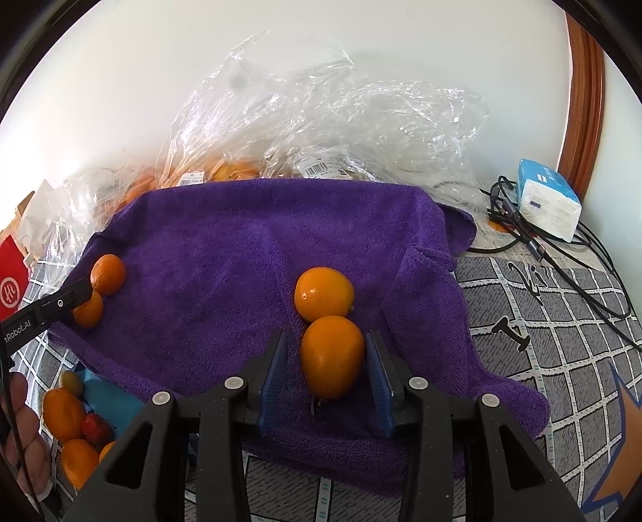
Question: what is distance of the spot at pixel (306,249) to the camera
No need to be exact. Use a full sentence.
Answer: The depth at the spot at pixel (306,249) is 20 cm.

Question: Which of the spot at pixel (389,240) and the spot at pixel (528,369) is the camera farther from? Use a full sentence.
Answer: For the spot at pixel (389,240) versus the spot at pixel (528,369), the deeper object is the spot at pixel (389,240).

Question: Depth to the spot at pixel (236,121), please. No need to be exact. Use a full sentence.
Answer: The spot at pixel (236,121) is at a depth of 28 cm.

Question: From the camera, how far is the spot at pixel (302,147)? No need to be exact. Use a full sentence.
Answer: The distance from the camera to the spot at pixel (302,147) comes out to 25 cm.

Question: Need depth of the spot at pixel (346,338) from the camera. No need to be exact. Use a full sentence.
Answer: The z-distance from the camera to the spot at pixel (346,338) is 11 cm.

